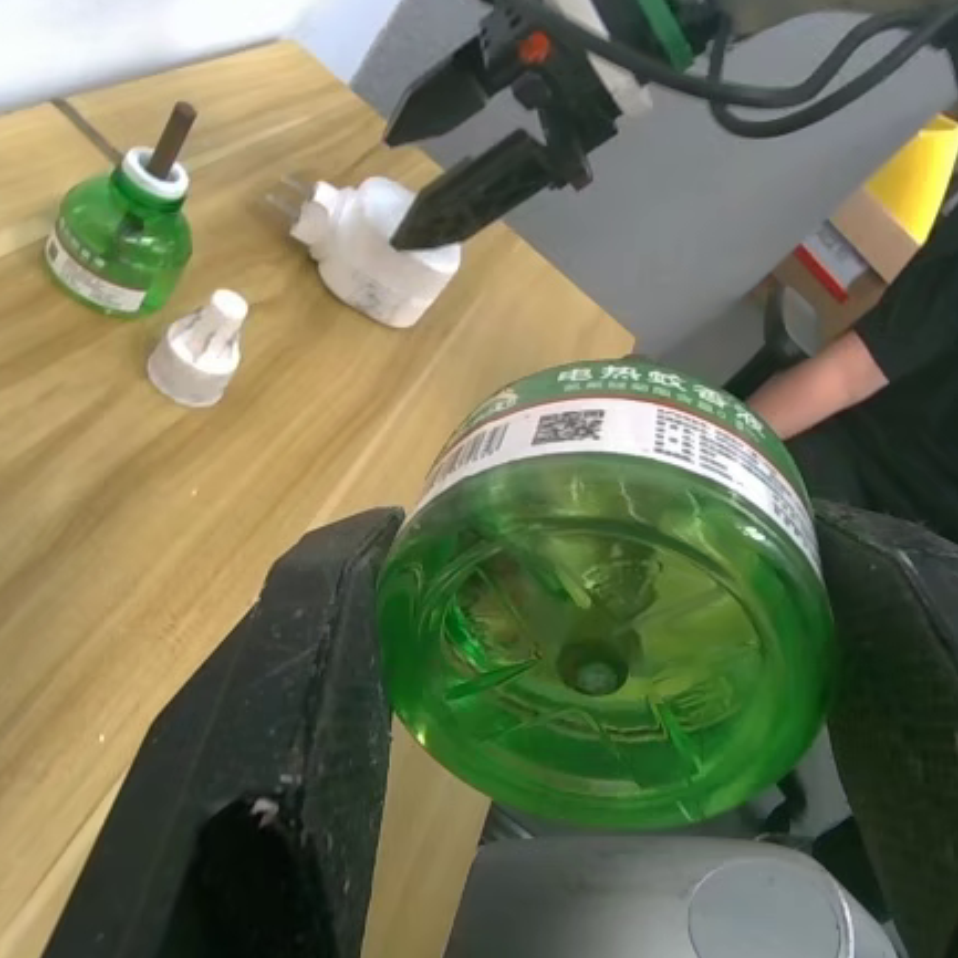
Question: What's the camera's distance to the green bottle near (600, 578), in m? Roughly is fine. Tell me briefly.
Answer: The camera is separated from the green bottle near (600, 578) by 0.08 metres.

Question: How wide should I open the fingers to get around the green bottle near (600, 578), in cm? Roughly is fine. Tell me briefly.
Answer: To grasp the green bottle near (600, 578), the gripper must open about 4 centimetres.

